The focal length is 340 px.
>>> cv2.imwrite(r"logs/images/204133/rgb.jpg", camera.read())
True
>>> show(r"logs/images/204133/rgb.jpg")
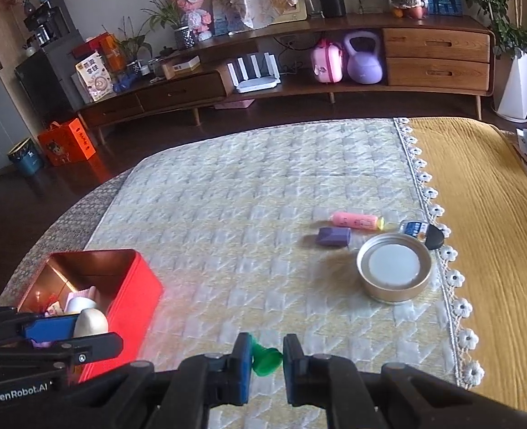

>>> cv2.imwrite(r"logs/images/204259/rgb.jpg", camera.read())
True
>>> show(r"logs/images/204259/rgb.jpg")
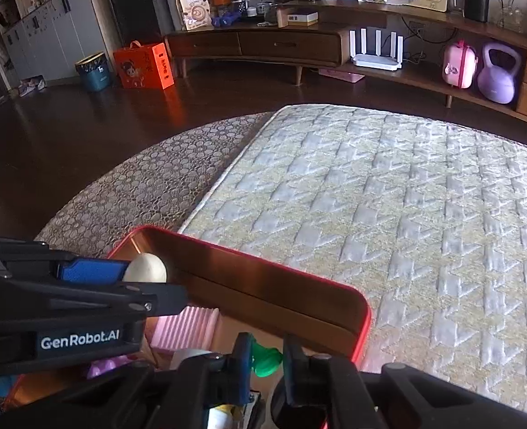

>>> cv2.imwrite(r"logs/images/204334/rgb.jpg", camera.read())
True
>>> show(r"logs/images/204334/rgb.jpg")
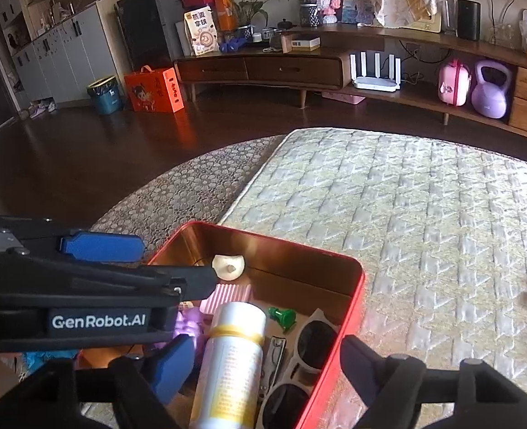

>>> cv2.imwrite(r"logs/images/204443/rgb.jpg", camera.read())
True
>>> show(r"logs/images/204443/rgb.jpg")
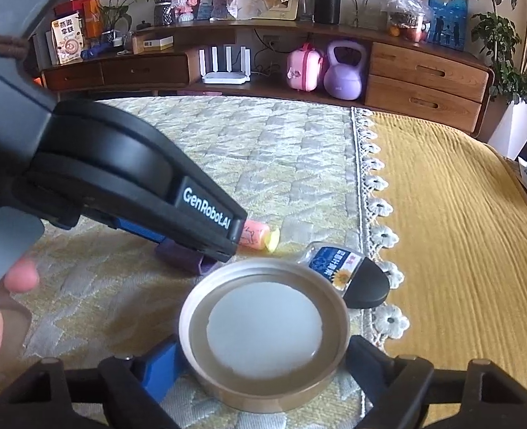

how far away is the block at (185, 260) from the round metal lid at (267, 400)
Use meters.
Estimated: 0.104 m.

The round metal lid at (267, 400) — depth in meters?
Roughly 0.103 m.

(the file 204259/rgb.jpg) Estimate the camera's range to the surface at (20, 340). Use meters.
The camera is 0.078 m from the surface at (20, 340).

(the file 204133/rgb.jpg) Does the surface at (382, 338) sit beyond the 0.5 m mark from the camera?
no

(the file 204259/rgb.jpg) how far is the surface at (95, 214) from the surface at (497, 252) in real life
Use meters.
0.436 m or so.

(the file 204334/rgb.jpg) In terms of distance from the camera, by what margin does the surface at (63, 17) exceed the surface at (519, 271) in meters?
Around 2.342 m deeper.

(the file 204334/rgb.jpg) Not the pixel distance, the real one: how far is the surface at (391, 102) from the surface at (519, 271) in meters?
Around 1.709 m, point to point.

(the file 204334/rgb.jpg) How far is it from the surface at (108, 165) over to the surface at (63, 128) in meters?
They're about 1.404 m apart.

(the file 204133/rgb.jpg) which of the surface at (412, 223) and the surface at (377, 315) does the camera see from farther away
The more distant is the surface at (412, 223).

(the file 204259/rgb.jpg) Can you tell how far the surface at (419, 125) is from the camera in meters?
0.405 m or so.

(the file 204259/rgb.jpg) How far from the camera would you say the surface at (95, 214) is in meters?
Its depth is about 0.379 m.

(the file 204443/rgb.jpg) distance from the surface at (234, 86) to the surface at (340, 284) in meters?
It's about 1.556 m.

